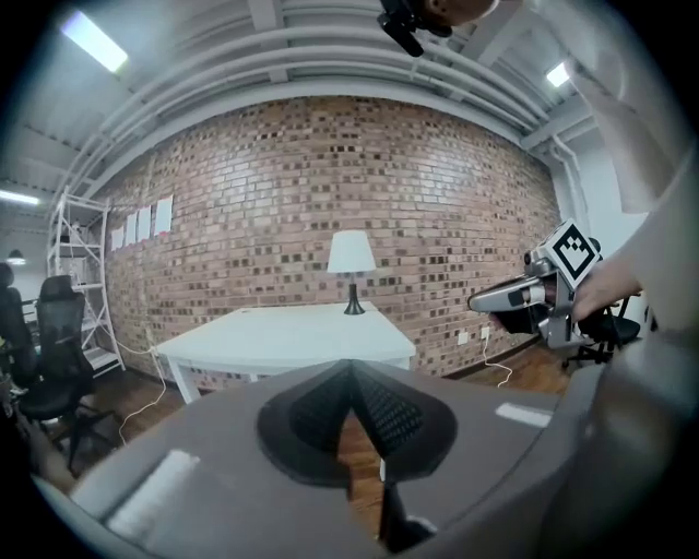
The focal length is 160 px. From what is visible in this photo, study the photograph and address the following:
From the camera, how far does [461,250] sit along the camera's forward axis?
1049 mm

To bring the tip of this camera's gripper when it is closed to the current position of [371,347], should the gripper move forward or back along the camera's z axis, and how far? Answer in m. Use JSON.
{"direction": "forward", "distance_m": 0.290}

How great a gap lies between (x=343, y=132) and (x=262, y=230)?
34.57 inches

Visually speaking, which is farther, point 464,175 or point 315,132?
point 464,175

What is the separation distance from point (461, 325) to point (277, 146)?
184.0cm

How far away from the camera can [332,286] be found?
38.26 inches

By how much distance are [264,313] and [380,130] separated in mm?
1443

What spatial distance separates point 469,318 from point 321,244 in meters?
1.21

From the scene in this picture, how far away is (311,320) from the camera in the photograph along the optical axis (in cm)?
66.7

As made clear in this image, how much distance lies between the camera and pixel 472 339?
3.603ft

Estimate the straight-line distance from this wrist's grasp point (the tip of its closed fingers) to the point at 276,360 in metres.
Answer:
0.35

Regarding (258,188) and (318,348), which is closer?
(318,348)

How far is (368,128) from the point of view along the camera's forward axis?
3.080ft

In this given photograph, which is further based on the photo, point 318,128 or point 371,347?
point 318,128

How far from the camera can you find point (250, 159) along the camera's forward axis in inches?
34.28

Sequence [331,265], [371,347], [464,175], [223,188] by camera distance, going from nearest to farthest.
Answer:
[371,347] → [331,265] → [223,188] → [464,175]

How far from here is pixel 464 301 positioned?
3.515ft

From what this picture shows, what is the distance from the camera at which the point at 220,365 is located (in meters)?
0.35

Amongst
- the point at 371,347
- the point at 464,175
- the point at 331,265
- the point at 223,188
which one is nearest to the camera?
the point at 371,347

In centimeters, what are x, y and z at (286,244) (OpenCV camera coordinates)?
(-36.7, -20.7, 93.1)

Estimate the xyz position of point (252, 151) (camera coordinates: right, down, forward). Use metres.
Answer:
(-0.658, -0.881, 0.868)

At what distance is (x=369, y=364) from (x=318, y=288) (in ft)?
2.91

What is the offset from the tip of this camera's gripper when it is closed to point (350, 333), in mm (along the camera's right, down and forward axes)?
(-3, 121, 395)

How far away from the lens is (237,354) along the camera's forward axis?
373 mm

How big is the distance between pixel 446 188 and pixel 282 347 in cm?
138.1

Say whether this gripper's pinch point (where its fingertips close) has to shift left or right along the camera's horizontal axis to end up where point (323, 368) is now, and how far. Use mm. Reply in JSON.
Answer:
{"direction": "left", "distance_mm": 23}

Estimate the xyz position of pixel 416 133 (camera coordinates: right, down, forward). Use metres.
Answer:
(0.530, -1.130, 0.976)
